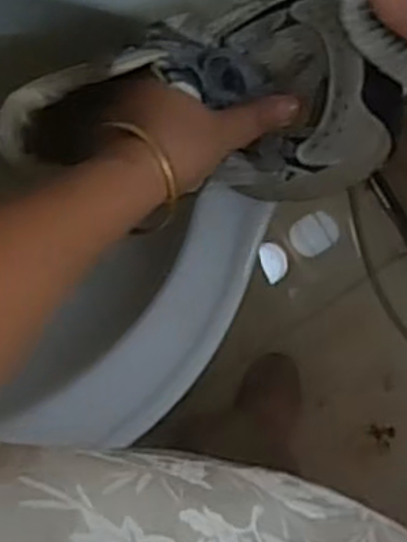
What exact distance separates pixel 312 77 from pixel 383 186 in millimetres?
791

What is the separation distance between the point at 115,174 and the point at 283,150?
10.3cm

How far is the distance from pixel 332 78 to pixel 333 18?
0.032m

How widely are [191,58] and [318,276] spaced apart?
6.123ft

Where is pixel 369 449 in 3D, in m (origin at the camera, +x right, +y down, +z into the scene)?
(0.252, 0.271, 1.326)

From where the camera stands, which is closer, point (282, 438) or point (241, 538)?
point (241, 538)

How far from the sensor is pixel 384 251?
126.3cm

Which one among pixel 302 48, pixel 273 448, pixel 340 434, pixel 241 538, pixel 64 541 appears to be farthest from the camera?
pixel 340 434

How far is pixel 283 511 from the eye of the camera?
0.300 meters

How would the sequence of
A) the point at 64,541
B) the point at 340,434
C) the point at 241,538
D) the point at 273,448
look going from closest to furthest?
the point at 64,541
the point at 241,538
the point at 273,448
the point at 340,434

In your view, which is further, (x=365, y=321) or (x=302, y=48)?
(x=365, y=321)

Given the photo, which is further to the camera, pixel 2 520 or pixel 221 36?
pixel 221 36

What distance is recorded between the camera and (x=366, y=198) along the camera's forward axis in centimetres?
124.6

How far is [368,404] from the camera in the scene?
4.333ft

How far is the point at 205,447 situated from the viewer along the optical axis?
114.5 centimetres

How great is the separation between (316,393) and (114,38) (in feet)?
2.815

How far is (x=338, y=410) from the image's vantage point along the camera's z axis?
1.323m

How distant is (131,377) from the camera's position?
542 millimetres

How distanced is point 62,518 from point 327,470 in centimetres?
116.6

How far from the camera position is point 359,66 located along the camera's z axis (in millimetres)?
438

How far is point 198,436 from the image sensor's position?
3.746ft

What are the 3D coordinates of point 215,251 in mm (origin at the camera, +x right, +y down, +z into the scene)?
(7, -12, 540)

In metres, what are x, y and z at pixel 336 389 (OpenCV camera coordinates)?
(0.202, 0.180, 1.322)
